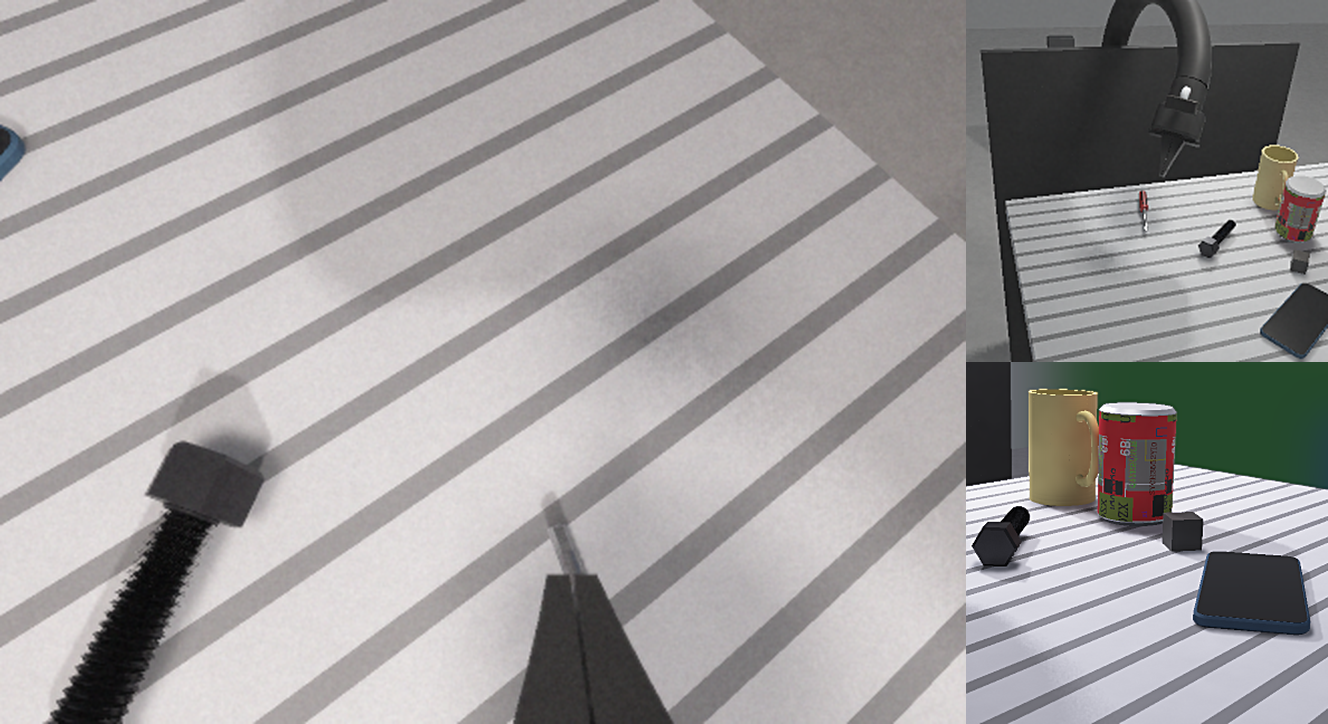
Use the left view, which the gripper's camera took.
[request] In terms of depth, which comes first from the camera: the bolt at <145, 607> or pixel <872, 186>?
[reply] the bolt at <145, 607>
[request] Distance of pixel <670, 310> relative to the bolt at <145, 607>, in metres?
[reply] 0.221 metres
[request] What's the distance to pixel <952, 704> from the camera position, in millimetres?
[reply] 214 millimetres
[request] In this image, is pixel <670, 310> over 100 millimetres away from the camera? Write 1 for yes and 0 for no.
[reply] 1
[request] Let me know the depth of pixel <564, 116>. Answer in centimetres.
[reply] 31.5 centimetres
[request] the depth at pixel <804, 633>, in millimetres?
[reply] 223 millimetres
